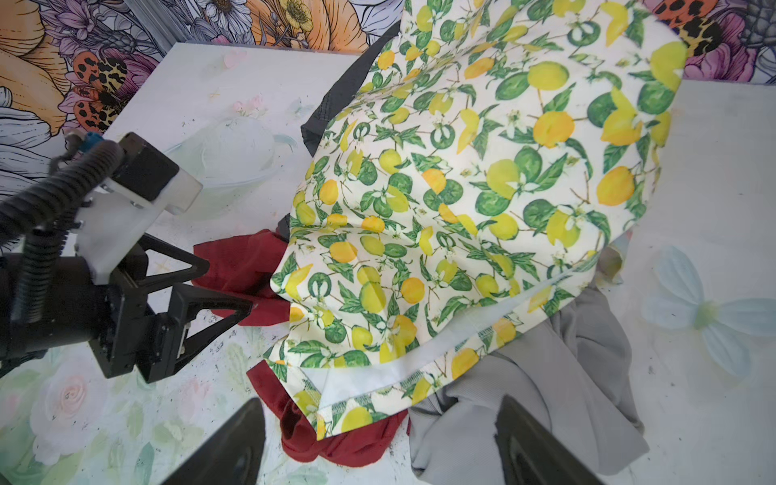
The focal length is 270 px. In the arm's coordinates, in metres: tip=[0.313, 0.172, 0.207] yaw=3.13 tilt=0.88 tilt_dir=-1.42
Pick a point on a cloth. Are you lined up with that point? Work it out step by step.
Cloth: pixel (561, 369)
Where the gripper would land if lowered vertically: (409, 393)
Gap right in the picture ≈ 0.111 m
Gap up in the picture ≈ 0.013 m
Picture right, in the arm's axes = (cos(yaw), sin(yaw)) = (cos(3.13), sin(3.13)) = (-1.000, 0.012)
Picture up, in the arm's axes = (-sin(yaw), cos(yaw)) = (-0.012, -1.000)
Move = gap right × picture right + gap up × picture up = 0.111 × (-1.000, 0.012) + 0.013 × (-0.012, -1.000) = (-0.111, -0.012) m
Goal = tip + move = (0.313, 0.172) + (-0.111, -0.012) = (0.202, 0.160) m
Distance to move = √((-0.111)² + (-0.012)²) = 0.112 m
Lined up (within 0.02 m)? 0.112 ≥ 0.02, so no
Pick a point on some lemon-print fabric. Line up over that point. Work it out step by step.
Lemon-print fabric: pixel (483, 170)
Where the gripper would land if lowered vertically: (409, 393)
Gap right in the picture ≈ 0.065 m
Gap up in the picture ≈ 0.139 m
Picture right, in the arm's axes = (cos(yaw), sin(yaw)) = (cos(3.13), sin(3.13)) = (-1.000, 0.012)
Picture up, in the arm's axes = (-sin(yaw), cos(yaw)) = (-0.012, -1.000)
Move = gap right × picture right + gap up × picture up = 0.065 × (-1.000, 0.012) + 0.139 × (-0.012, -1.000) = (-0.067, -0.138) m
Goal = tip + move = (0.313, 0.172) + (-0.067, -0.138) = (0.246, 0.034) m
Distance to move = √((-0.067)² + (-0.138)²) = 0.153 m
Lined up to begin with (within 0.02 m)? 0.153 ≥ 0.02, so no
